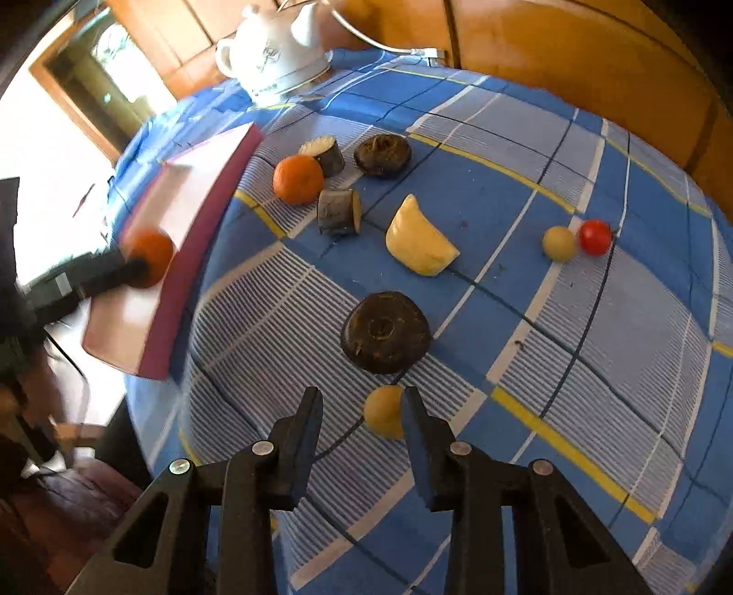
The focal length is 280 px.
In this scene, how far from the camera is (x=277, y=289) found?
19.2 cm

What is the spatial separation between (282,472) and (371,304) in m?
0.10

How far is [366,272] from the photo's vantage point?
18.0 cm

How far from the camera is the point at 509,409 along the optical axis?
0.13 metres

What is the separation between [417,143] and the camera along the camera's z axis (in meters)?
0.22

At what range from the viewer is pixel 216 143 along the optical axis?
0.924 ft

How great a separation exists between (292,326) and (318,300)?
0.02 m

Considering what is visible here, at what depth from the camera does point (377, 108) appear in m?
0.25

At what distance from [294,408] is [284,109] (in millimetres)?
376

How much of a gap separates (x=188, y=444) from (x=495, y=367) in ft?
0.60

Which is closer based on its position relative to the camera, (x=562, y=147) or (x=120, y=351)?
(x=562, y=147)

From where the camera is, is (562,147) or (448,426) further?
(562,147)

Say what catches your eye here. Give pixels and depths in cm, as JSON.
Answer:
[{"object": "small yellow fruit", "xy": [384, 411], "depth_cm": 12.8}]

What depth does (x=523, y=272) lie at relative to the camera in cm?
15.5

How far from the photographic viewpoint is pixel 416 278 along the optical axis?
0.17 meters

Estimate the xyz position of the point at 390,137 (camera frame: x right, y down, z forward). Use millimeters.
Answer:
(24, -148, 194)

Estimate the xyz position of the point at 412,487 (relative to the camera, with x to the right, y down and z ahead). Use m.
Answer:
(0.027, 0.086, 0.126)

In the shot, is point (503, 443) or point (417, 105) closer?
point (503, 443)
